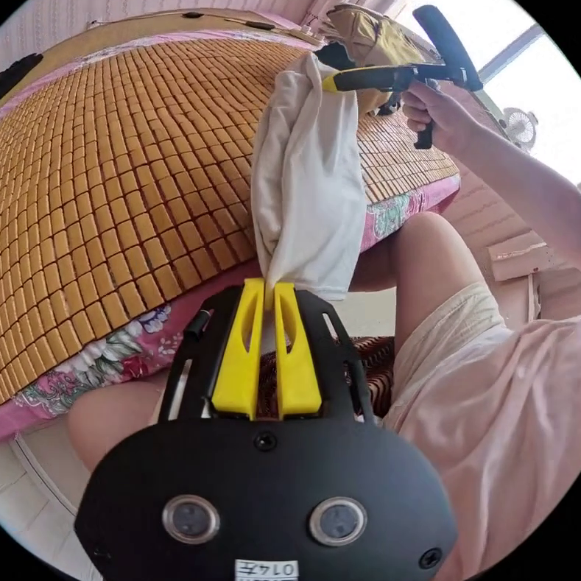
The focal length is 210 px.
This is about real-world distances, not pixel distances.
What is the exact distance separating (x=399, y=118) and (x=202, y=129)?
0.878 meters

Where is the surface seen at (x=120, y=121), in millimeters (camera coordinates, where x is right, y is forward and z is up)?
(-324, 228, 324)

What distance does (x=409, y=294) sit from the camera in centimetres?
39.9

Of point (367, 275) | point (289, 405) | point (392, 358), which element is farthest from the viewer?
point (367, 275)

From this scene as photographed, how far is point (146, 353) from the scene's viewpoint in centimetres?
22.9

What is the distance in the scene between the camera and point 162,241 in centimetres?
23.9

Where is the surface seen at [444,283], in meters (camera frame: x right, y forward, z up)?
(0.303, 0.347, 0.009)

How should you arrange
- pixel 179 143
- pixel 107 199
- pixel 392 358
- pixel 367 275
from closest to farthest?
pixel 107 199
pixel 179 143
pixel 392 358
pixel 367 275

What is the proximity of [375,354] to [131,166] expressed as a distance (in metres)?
0.591

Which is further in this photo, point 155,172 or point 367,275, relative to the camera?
point 367,275

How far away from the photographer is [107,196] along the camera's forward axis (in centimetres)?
21.2

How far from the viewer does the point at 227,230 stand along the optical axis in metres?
0.275

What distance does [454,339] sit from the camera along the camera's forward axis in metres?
0.277

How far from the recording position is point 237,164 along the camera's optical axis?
0.302 meters

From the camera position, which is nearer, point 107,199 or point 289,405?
point 289,405

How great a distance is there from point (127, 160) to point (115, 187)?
0.183 feet

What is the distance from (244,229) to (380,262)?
403 millimetres

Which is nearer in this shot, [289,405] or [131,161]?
[289,405]

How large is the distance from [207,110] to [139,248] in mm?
325

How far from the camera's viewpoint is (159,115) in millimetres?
263

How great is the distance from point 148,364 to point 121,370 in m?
0.041

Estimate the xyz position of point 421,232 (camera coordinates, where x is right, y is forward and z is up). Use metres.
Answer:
(0.315, 0.431, 0.133)

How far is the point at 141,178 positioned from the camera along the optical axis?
0.774 feet
